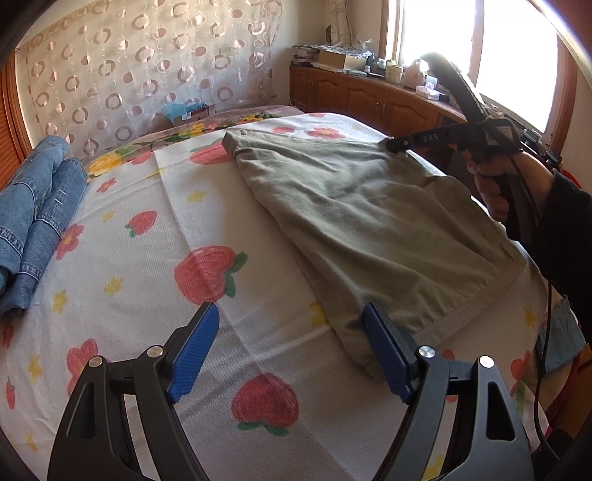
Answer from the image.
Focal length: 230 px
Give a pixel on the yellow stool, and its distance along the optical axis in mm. The camera can't see the yellow stool from here.
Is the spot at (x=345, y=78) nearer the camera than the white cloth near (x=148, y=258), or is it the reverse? The white cloth near (x=148, y=258).
